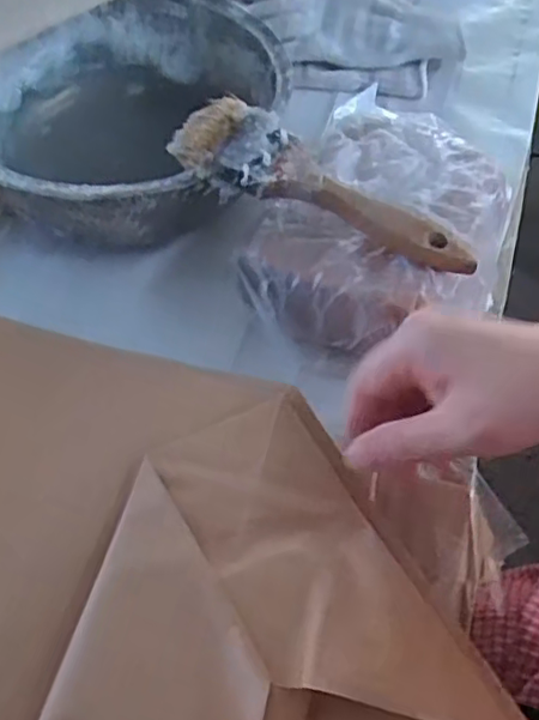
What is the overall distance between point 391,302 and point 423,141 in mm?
133

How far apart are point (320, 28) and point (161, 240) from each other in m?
0.257

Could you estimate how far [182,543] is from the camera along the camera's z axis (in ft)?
0.957

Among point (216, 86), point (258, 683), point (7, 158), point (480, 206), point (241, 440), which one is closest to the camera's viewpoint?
point (258, 683)

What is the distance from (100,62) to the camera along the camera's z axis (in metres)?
0.532

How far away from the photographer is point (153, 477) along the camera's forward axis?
0.311 metres

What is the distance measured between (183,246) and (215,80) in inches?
5.99

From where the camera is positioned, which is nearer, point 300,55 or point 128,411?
point 128,411

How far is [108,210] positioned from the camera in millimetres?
415

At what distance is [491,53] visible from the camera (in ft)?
2.007

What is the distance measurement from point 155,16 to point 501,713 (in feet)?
1.646

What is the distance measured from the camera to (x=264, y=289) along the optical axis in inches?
16.12

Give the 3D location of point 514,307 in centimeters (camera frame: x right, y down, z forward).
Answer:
(46.7, -9.8, 134.3)

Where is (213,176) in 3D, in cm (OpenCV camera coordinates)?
(-3.0, -9.9, 39.1)

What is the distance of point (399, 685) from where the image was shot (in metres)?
0.257

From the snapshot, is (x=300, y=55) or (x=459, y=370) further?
(x=300, y=55)

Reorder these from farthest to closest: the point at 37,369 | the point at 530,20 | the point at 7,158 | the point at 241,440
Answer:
the point at 530,20 > the point at 7,158 > the point at 37,369 > the point at 241,440

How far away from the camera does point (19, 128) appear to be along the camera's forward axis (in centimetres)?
48.6

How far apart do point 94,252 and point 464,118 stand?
0.303m

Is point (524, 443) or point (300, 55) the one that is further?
point (300, 55)

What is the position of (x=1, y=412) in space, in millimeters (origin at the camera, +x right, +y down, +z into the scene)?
(-138, 28, 361)

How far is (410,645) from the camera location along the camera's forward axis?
0.270m

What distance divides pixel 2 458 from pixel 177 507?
0.102 meters
